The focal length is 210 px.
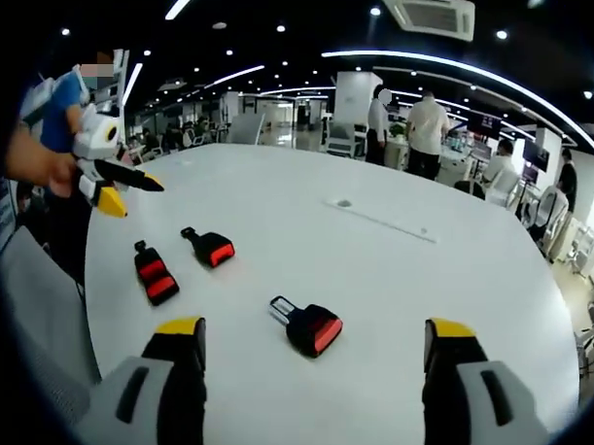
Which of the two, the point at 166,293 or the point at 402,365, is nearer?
the point at 402,365

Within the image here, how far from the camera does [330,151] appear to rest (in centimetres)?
303.8

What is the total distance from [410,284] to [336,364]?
6.96 inches

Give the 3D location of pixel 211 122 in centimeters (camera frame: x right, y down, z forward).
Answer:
(-269.9, -313.0, 550.4)

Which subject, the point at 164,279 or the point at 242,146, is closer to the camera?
the point at 164,279

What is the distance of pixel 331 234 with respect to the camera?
39.7 cm

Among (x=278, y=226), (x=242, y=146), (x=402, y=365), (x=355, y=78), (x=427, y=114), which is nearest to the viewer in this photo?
(x=402, y=365)

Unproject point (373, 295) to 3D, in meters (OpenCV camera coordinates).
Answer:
(0.106, 0.102, 0.259)

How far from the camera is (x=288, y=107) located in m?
6.140

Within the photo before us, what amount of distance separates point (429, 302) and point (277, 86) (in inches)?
297.57

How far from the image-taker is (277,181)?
68.0 centimetres

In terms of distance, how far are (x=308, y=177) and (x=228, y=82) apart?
7.145 meters

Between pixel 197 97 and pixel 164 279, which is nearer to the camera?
pixel 164 279

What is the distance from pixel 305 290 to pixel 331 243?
125 mm

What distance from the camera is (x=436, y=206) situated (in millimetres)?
555

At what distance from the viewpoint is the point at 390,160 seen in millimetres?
2945

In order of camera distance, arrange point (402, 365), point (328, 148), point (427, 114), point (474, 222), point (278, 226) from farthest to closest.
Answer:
point (328, 148)
point (427, 114)
point (474, 222)
point (278, 226)
point (402, 365)

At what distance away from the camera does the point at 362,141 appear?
9.965 feet

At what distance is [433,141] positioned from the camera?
1922mm

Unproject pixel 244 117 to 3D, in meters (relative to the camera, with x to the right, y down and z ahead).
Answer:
(-0.484, -0.960, 1.654)

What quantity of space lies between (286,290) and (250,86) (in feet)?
25.347

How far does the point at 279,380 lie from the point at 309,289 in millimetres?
136

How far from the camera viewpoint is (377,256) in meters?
0.336
